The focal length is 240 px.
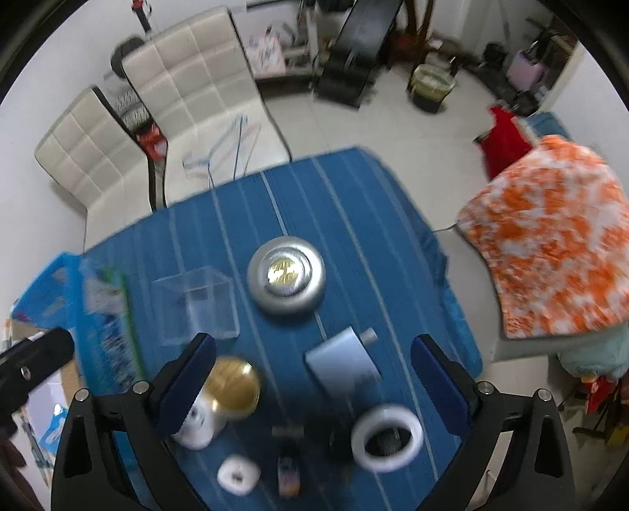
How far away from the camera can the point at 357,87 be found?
110.8cm

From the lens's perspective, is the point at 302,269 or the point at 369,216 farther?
the point at 369,216

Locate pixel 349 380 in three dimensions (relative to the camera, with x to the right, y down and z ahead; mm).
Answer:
(34, 102, 201)

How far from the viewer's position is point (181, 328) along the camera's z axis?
9.86 inches

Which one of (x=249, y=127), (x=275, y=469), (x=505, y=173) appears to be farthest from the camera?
(x=249, y=127)

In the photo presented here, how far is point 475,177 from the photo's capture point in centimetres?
106.6

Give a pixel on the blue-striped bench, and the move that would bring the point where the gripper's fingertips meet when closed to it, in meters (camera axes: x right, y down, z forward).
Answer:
[354,189], offset (0.050, -0.130, 0.147)

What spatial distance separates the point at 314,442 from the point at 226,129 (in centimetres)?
88.5

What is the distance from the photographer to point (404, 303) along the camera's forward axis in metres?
0.241

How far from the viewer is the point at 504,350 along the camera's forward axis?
0.435 m

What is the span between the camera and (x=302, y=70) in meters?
1.336

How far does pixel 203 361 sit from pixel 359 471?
0.774 feet

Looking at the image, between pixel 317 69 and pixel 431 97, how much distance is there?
815 millimetres

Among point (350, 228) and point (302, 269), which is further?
point (350, 228)

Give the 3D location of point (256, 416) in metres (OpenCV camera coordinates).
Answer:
(-0.060, 0.161, 0.222)

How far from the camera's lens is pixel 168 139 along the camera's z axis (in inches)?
28.80

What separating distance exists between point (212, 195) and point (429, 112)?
1.559 m

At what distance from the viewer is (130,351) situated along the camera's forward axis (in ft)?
0.751
